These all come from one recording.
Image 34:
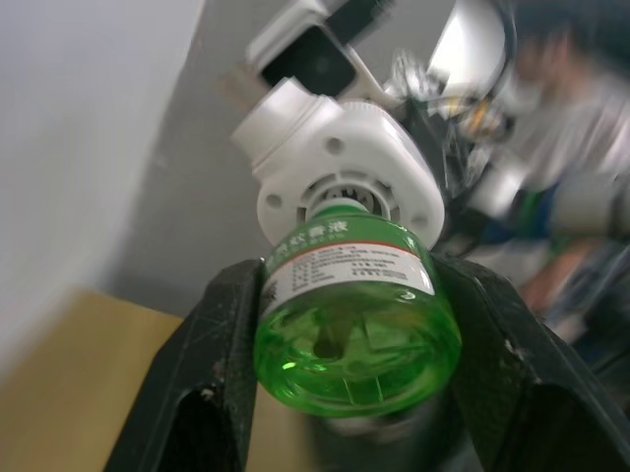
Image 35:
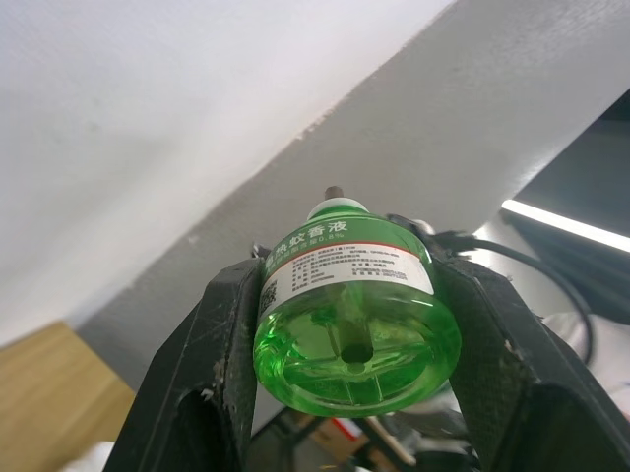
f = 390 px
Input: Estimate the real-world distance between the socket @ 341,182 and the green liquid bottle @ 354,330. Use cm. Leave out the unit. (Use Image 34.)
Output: 5.5
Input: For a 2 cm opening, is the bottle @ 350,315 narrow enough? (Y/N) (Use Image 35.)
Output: N
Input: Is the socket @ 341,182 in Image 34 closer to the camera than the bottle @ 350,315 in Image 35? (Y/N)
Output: N
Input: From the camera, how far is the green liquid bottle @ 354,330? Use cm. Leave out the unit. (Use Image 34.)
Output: 7.3
